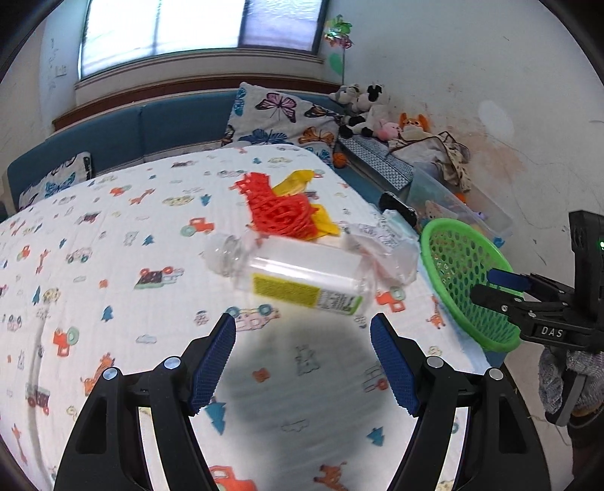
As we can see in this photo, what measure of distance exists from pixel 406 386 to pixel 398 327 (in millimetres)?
166

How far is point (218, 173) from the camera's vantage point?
0.382 metres

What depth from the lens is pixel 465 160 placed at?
777 mm

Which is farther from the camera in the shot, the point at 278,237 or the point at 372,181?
the point at 372,181

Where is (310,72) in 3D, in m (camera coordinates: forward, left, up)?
(1.524, -0.078, 1.574)

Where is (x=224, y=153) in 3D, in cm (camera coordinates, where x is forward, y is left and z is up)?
(44.7, 16.6, 22.4)

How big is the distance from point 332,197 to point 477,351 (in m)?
0.318

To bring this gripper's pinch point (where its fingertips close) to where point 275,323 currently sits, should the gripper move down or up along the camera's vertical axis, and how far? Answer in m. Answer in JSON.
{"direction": "down", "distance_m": 0.026}

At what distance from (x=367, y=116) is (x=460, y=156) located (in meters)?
0.554

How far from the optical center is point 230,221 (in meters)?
0.296

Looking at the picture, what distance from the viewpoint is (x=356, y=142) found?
3.767 ft

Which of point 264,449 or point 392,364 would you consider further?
point 264,449

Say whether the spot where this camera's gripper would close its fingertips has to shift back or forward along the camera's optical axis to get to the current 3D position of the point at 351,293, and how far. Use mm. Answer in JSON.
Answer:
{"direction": "forward", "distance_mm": 68}

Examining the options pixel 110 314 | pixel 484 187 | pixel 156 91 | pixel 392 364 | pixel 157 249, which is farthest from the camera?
pixel 156 91

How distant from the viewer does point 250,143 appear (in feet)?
3.231

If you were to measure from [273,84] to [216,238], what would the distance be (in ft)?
4.780

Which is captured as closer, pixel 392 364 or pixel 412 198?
pixel 392 364

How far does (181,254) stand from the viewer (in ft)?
0.801

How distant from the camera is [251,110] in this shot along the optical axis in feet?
3.054

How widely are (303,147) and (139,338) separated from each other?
42.81 inches

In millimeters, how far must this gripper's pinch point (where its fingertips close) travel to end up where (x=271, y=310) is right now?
92

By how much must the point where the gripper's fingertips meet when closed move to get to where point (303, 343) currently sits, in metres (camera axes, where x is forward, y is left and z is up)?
(0.068, -0.002, -0.042)

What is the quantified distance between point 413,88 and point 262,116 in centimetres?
82.0

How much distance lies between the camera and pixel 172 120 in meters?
0.867

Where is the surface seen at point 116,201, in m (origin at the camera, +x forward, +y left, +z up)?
(0.294, 0.313, 0.095)

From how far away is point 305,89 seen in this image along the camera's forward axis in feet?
4.190

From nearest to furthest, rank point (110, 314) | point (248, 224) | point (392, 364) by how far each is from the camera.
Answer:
1. point (392, 364)
2. point (110, 314)
3. point (248, 224)
